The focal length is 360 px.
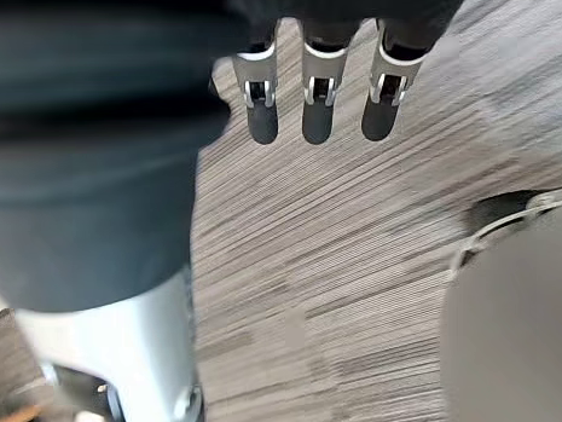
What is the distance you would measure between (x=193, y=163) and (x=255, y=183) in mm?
628

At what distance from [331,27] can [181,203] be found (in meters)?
0.072

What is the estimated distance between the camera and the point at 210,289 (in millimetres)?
776

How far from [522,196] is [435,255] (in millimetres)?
143

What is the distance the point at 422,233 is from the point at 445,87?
0.215 m

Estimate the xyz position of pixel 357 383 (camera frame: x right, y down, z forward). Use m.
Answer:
(0.137, 0.310, 0.637)

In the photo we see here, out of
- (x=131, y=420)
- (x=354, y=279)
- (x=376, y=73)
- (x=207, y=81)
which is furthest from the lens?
(x=354, y=279)

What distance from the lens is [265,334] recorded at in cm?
72.0

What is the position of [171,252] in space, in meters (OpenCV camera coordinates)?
(-0.022, 0.008, 0.073)

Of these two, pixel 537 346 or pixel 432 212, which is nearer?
pixel 537 346

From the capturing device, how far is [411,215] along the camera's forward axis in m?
0.562

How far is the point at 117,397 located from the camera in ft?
0.262

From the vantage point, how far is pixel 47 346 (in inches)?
2.81

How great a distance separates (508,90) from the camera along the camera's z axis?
19.07 inches

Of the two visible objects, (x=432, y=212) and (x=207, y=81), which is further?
(x=432, y=212)

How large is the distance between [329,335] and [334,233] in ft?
0.621

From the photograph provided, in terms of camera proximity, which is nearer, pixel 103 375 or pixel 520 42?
pixel 103 375

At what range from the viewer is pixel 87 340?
7.1 cm

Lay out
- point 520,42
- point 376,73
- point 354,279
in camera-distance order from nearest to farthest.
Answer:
point 376,73 < point 520,42 < point 354,279

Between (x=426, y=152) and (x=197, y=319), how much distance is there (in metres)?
0.579

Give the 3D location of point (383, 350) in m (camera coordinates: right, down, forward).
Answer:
(0.176, 0.237, 0.607)

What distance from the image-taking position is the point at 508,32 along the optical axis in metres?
0.477

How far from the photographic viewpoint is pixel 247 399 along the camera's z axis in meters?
0.760
